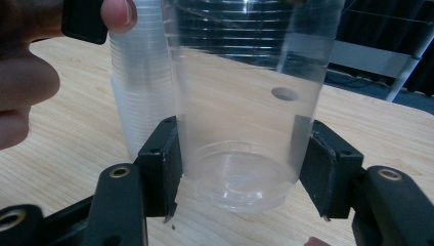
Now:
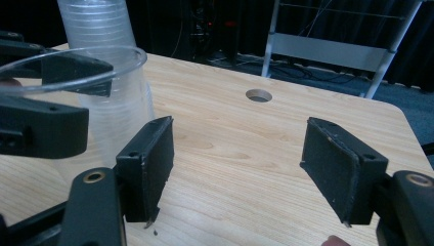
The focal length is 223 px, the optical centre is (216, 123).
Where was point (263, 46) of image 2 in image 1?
[280, 45]
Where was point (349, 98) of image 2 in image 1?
[381, 103]
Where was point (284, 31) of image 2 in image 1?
[302, 30]
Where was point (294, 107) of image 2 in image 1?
[322, 108]
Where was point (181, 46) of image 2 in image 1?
hidden
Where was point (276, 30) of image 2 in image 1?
[295, 29]
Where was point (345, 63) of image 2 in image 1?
[364, 67]
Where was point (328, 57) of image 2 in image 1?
[346, 60]
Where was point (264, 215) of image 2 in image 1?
[296, 220]
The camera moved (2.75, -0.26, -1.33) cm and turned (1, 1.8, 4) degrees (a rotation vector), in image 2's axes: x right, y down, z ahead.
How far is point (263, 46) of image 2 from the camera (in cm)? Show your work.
Same point in image 1: (280, 45)
Lens distortion: small
With the camera's turn undone = (280, 45) rotated by (-1, -1.8, -4) degrees = (267, 46)
Parallax in x = 267 - 263 = 4 px, too small to triangulate
Depth: about 214.9 cm
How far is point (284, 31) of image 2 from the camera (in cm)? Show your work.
Same point in image 1: (302, 30)
Lens distortion: small
With the camera's turn undone = (302, 30) rotated by (-1, -1.8, -4) degrees = (287, 30)
Parallax in x = 287 - 284 = 3 px, too small to triangulate
Depth: about 190.4 cm
